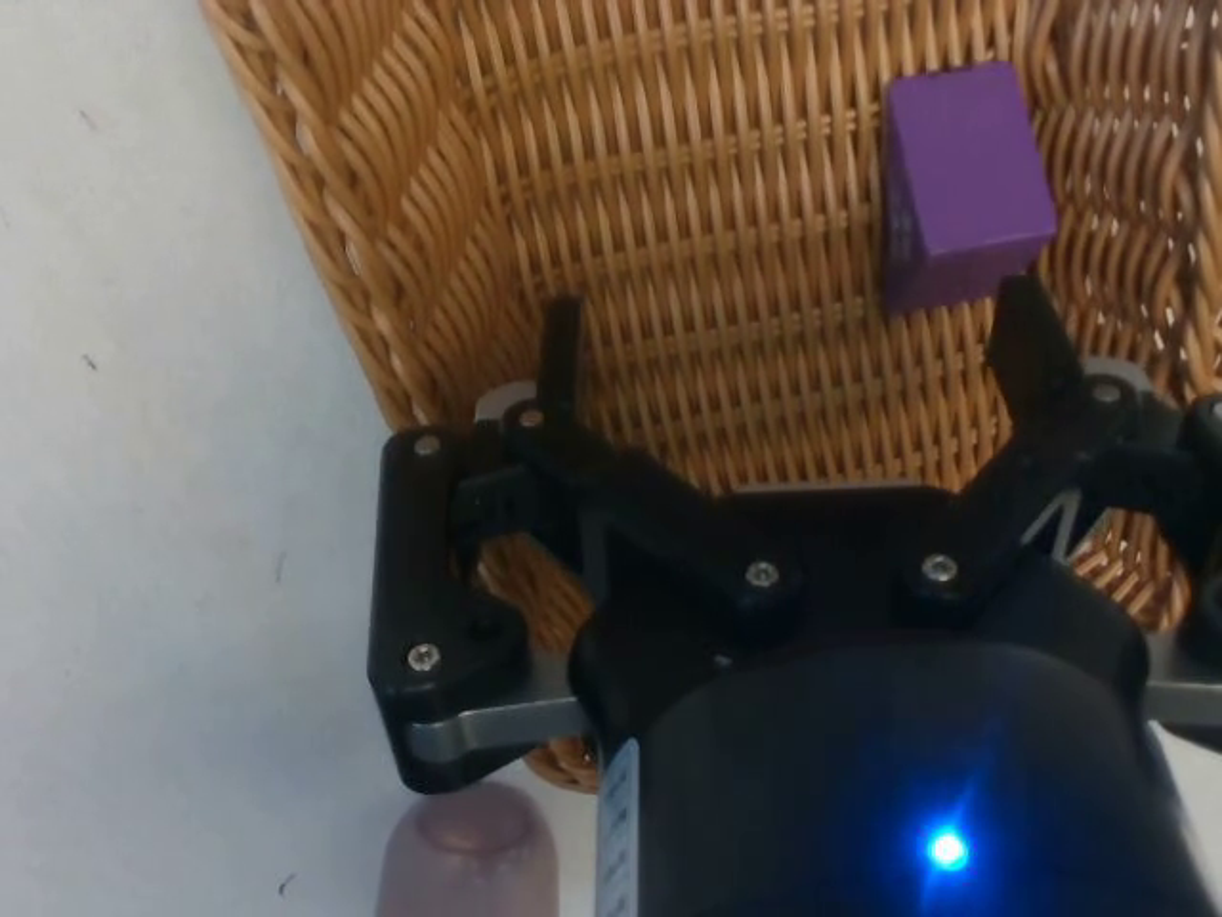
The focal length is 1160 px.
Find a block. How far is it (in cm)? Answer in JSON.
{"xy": [965, 182], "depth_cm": 27.1}
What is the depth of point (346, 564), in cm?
36.3
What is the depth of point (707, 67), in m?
0.27
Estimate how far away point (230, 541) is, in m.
0.35
